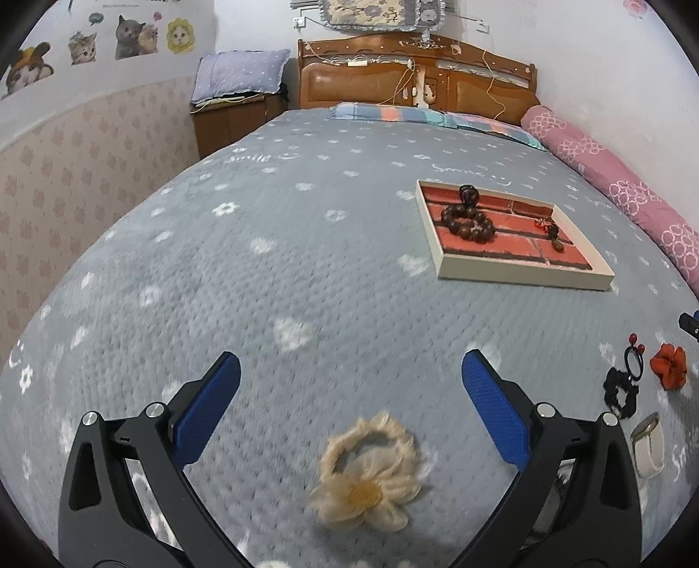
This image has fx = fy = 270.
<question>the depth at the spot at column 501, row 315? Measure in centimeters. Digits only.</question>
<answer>27.3</answer>
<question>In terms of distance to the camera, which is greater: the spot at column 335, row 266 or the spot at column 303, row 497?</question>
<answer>spot at column 335, row 266</answer>
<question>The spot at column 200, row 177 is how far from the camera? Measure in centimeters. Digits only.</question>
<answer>61.0</answer>
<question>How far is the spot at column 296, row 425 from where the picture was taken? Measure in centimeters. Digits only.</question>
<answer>18.4</answer>
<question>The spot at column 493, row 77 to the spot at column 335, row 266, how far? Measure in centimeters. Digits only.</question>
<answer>209.2</answer>
